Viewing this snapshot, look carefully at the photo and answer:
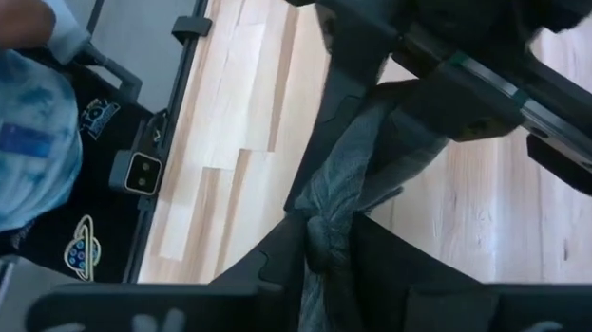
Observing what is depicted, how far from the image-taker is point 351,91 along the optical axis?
107 millimetres

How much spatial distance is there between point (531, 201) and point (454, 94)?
242 millimetres

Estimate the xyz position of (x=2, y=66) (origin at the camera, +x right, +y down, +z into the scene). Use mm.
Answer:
(-603, -204, 630)

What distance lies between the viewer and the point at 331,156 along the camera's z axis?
4.25 inches

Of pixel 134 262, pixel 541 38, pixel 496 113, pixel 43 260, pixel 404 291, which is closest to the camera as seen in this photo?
pixel 404 291

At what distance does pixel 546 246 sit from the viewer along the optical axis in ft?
0.839

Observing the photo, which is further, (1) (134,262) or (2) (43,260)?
(2) (43,260)

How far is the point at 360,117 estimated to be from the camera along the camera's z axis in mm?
107

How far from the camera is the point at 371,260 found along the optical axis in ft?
0.255

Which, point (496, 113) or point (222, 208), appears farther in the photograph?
point (222, 208)

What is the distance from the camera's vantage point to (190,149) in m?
0.383

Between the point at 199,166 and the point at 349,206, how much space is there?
0.305 m

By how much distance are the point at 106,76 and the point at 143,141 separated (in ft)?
2.532

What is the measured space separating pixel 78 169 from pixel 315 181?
0.843 m

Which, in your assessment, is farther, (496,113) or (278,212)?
(278,212)

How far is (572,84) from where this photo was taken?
9.6 centimetres

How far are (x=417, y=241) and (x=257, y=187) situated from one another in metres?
0.172

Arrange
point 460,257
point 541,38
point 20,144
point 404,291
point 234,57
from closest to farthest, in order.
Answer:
point 404,291
point 460,257
point 541,38
point 234,57
point 20,144

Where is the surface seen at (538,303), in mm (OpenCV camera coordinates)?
(28, 16, 36)

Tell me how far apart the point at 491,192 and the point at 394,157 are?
0.725 ft

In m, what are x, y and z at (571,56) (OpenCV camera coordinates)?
(0.258, -0.103, 0.287)

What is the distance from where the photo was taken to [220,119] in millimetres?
382

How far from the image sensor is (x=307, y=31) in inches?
14.93
